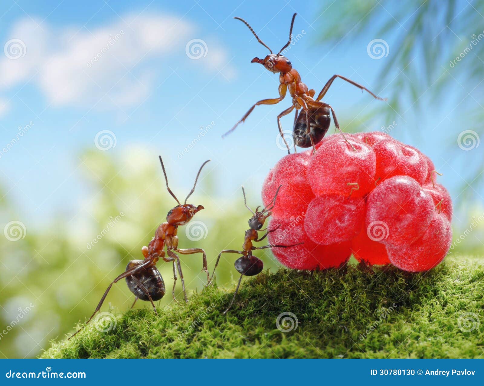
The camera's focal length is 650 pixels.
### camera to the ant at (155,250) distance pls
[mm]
39 millimetres

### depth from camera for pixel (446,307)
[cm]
3.5 centimetres

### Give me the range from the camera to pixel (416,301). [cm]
3.6 centimetres

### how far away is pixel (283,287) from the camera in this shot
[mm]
37 millimetres

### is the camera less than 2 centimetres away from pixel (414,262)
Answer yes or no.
No

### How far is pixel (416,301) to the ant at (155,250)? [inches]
0.6 inches

